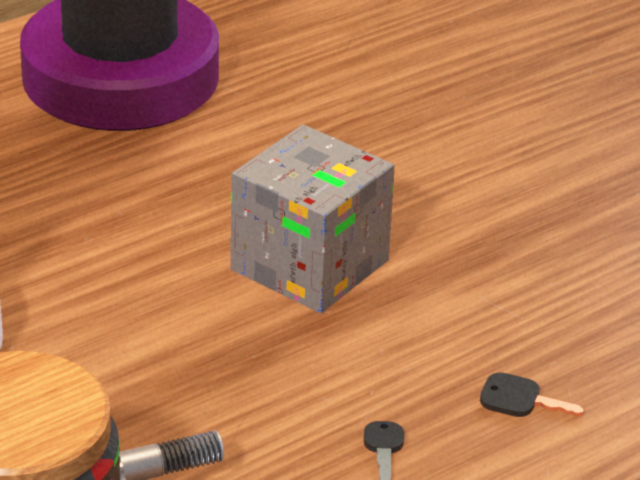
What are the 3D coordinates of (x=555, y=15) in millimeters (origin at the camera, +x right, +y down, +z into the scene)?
(153, -146, 1418)

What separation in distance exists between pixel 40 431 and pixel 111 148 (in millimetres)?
384

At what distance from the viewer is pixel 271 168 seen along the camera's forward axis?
3.763ft

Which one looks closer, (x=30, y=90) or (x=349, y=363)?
(x=349, y=363)

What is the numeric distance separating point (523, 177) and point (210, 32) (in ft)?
0.69

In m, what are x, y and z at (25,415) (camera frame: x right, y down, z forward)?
(-0.125, 0.074, 0.922)

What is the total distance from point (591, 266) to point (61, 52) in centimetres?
34.2

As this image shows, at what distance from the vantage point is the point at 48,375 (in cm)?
94.4

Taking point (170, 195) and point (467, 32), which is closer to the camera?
point (170, 195)

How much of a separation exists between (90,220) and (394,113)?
0.691 feet

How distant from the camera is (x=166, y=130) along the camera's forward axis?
1292mm

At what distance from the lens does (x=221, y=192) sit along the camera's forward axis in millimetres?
1241

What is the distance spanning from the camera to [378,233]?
3.838 feet

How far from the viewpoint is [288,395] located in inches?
43.20

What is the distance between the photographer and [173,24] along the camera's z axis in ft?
4.26

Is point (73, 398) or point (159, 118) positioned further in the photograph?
point (159, 118)

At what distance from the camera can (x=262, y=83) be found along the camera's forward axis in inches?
52.68
